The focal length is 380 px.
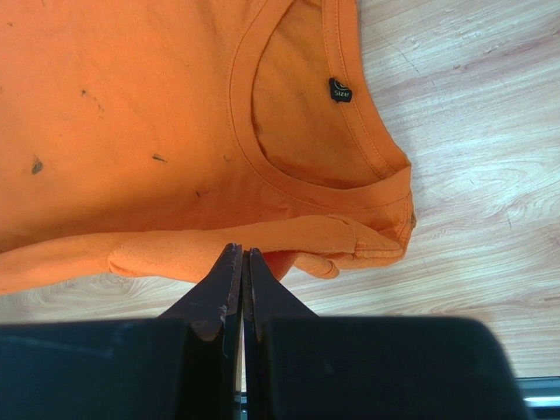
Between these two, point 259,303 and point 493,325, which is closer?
point 259,303

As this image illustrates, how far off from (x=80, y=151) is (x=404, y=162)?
0.951ft

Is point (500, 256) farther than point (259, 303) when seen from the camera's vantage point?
Yes

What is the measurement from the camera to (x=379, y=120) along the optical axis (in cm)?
27.3

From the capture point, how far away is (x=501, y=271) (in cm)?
29.8

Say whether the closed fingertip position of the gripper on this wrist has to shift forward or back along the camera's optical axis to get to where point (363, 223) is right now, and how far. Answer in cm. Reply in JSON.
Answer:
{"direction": "forward", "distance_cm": 14.2}

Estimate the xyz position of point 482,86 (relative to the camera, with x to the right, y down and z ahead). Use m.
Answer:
(0.130, -0.080, 0.255)

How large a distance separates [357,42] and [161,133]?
17.3 centimetres

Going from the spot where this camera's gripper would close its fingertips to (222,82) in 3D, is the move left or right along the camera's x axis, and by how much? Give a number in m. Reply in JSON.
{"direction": "left", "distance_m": 0.030}

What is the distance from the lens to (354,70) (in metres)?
0.265

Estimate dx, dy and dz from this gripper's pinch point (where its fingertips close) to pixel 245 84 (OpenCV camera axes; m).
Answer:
(-0.012, -0.112, 0.136)

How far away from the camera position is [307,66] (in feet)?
0.889

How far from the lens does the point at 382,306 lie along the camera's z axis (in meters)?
0.333

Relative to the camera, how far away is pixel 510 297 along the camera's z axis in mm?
304

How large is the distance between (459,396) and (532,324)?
339mm

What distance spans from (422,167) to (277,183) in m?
0.108

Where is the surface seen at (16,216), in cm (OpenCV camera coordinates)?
(-30.3, 0.8, 40.1)

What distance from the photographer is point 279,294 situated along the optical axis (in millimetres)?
92

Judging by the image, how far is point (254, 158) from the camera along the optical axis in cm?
30.2

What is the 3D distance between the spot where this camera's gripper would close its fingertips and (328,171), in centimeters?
16.1

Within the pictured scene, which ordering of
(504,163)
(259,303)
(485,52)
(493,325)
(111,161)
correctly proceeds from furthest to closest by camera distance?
(111,161) > (493,325) > (504,163) > (485,52) > (259,303)

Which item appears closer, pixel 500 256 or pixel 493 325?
pixel 500 256

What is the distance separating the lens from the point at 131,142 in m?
0.328

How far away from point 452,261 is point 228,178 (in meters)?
0.189

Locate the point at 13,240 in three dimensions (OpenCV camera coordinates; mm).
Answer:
(-318, 36, 418)

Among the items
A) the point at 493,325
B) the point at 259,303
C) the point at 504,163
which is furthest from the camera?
the point at 493,325

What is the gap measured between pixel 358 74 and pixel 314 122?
0.044m
